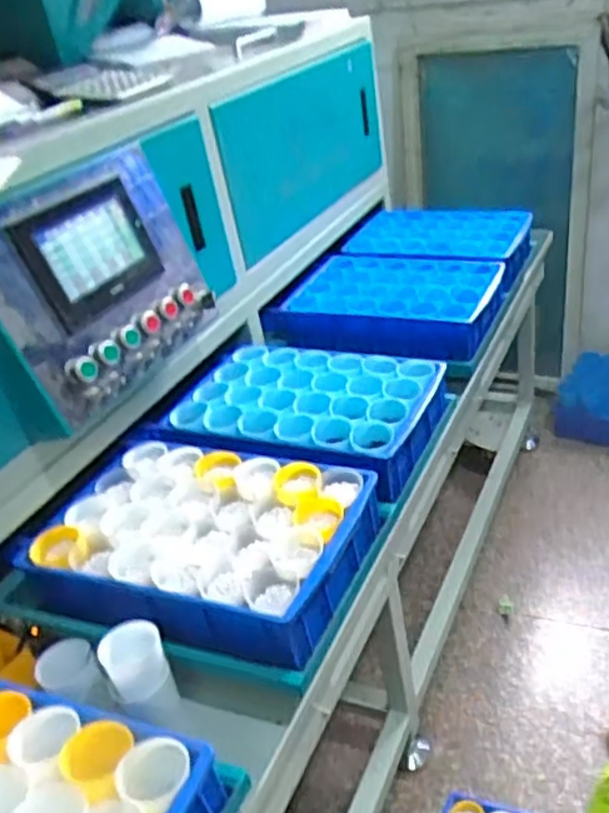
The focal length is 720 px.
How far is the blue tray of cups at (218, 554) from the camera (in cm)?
96.2
